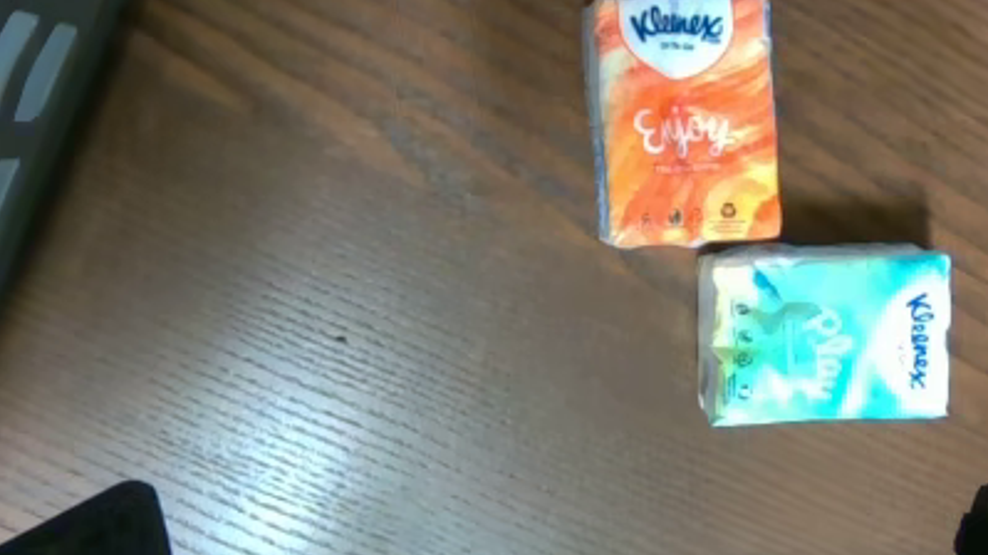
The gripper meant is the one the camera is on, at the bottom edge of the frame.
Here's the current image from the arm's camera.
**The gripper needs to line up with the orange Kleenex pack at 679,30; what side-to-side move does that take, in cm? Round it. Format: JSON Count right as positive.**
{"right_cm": 4}

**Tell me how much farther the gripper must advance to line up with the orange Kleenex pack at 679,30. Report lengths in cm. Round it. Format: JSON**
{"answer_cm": 16}

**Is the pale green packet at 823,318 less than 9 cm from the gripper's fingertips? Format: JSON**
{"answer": false}

